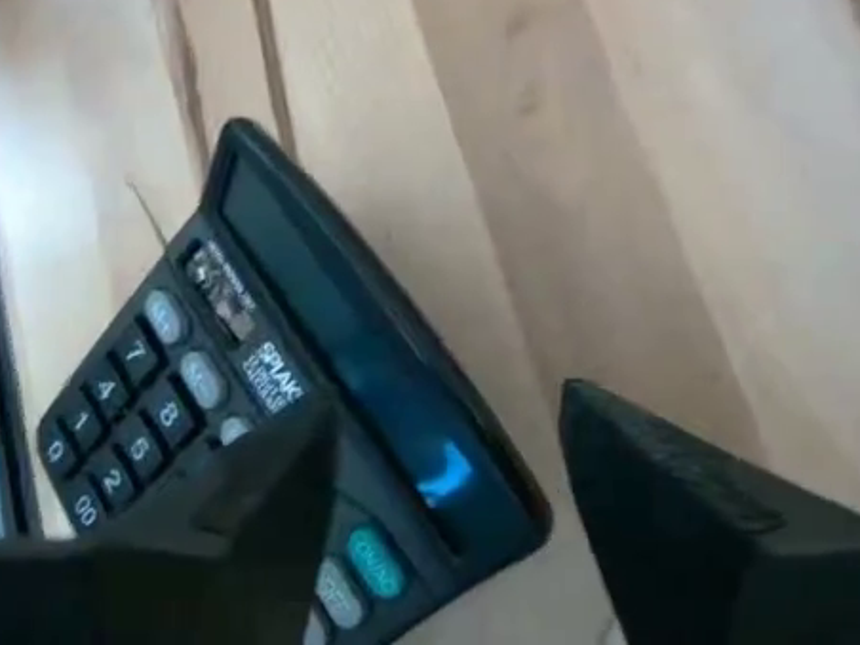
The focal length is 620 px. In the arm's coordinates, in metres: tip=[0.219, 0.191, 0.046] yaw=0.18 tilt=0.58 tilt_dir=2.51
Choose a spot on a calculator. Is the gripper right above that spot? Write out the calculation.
Calculator: at (267, 324)
Spot straight below the gripper: (529, 383)
Offset right in the image ≈ -0.055 m
Offset up in the image ≈ 0.015 m
Image right, in the arm's axes = (cos(yaw), sin(yaw)) = (cos(0.18), sin(0.18)) = (0.984, 0.179)
Image up, in the arm's axes = (-sin(yaw), cos(yaw)) = (-0.179, 0.984)
Move = offset right × image right + offset up × image up = -0.055 × (0.984, 0.179) + 0.015 × (-0.179, 0.984) = (-0.057, 0.005) m
Target = tip + move = (0.219, 0.191) + (-0.057, 0.005) = (0.162, 0.196) m
Length of the move = √((-0.057)² + 0.005²) = 0.057 m
Lined up (within 0.02 m)? 0.057 ≥ 0.02, so no
